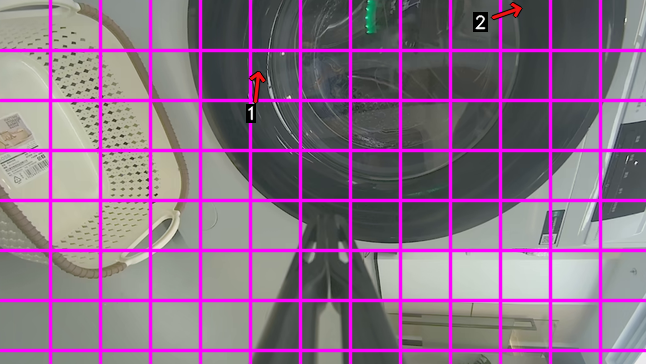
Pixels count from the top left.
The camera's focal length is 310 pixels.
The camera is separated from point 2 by 31.9 centimeters.
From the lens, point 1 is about 40.9 centimeters away.
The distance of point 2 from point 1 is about 31.2 centimeters.
